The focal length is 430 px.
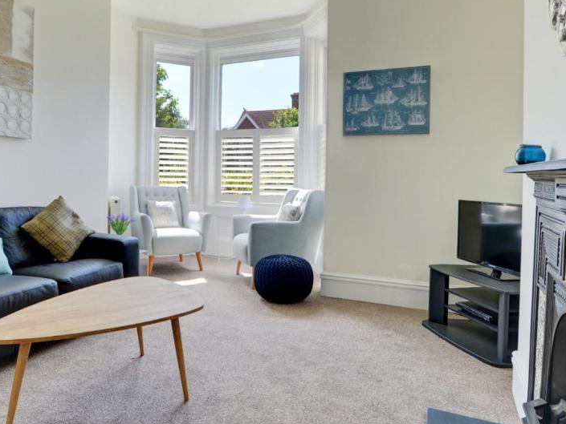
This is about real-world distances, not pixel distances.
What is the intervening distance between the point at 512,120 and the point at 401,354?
2043mm

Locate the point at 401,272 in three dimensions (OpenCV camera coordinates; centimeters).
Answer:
(99, 50, 379)

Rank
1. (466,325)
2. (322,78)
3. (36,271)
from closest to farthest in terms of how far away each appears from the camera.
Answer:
(36,271), (466,325), (322,78)

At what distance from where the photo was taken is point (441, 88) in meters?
3.60

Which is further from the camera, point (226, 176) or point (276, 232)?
point (226, 176)

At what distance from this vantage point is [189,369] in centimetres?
238

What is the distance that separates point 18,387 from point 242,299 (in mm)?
2252

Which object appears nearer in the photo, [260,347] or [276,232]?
[260,347]

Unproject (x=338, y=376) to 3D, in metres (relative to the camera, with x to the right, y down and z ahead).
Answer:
(0.29, 0.88, 2.41)

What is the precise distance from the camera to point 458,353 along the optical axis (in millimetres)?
2805

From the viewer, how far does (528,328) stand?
2.12 meters

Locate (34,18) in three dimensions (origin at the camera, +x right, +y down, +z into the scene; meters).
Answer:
(-2.01, -1.57, 3.18)

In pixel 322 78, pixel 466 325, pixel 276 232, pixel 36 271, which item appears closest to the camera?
pixel 36 271

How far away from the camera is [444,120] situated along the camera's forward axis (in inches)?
142

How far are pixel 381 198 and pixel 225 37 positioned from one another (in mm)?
3221

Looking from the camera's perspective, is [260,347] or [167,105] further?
[167,105]

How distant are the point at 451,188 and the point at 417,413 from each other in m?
2.06

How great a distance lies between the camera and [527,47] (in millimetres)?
2130

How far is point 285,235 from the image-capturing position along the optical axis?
4192 mm

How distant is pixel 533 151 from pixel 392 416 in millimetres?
1298

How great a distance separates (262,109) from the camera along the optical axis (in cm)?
546

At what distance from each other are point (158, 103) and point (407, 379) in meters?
4.48

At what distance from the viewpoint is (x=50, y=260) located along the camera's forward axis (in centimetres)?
308
